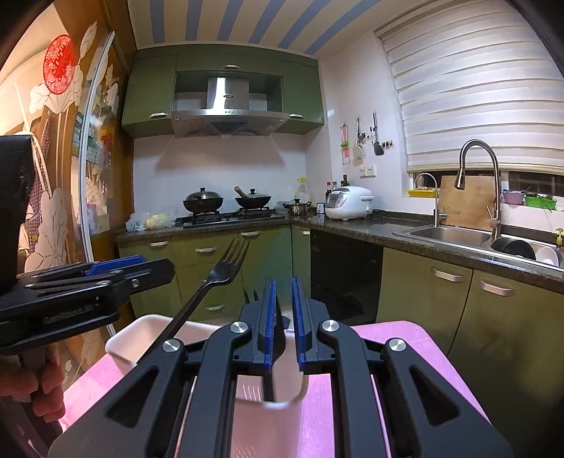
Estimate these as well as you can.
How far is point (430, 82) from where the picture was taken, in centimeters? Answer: Approximately 89 cm.
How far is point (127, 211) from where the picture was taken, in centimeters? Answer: Approximately 150 cm.
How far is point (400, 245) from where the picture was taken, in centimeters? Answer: Approximately 72 cm.
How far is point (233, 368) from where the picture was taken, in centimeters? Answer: Approximately 6 cm.
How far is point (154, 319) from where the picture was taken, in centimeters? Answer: Approximately 15 cm.
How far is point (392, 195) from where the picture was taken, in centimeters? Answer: Approximately 135 cm.
